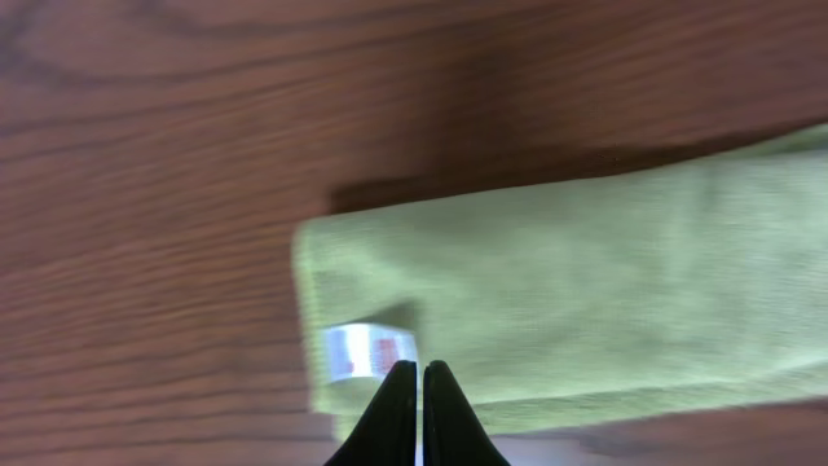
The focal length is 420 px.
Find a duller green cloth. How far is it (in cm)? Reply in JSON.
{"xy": [613, 298], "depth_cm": 15.0}
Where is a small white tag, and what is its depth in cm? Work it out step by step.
Pixel: (366, 347)
Edge pixels: (326, 353), (415, 348)
Size in the image = √((415 − 326)² + (353 − 348)²) = 89 px
Physical size ≈ 3.5 cm
Depth = focal length × physical size / size in the image = 420 × 3.5 / 89 = 16.5 cm
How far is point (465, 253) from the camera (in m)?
0.157
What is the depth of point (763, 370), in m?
0.143
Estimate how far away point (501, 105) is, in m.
0.178
